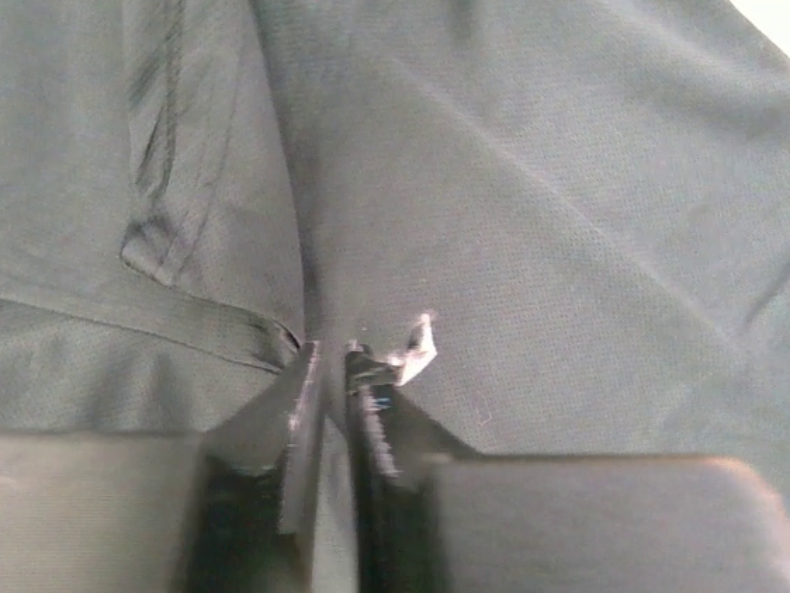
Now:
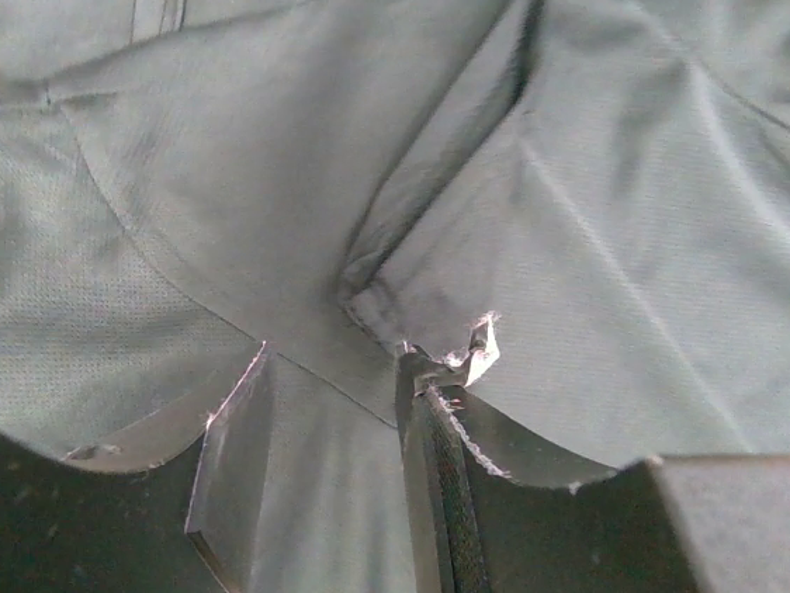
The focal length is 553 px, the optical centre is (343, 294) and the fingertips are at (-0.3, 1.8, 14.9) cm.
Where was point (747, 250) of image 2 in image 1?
[625, 71]
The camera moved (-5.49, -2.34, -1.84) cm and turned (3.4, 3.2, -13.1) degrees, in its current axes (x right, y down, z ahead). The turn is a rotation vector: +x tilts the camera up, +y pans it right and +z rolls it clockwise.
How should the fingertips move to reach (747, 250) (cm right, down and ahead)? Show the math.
Match in image 1: (625, 71)
Lens distortion: small
Corrected for the turn = (625, 71) rotated by (-3.4, -3.2, 13.1) degrees = (620, 176)
Shift in x = 620 - 747 = -127 px
Pixels from centre = 620 - 343 = 277 px
Depth = (focal length * move right - pixels from centre * move ahead) / shift = (553 * (-5.49) - 277 * (-1.84)) / (-127) = (-3035.97 - (-509.68)) / (-127) = -2526.29 / (-127) = 19.9 cm
Right of the camera ~ 14.7 cm
Down from the camera ~ -1.6 cm
Offset = (right, down, depth) - fingertips = (14.7, -1.6, 19.9) - (-0.3, 1.8, 14.9) = (15.0, -3.4, 5.0) cm
Would the fingertips close on that exact spot? no
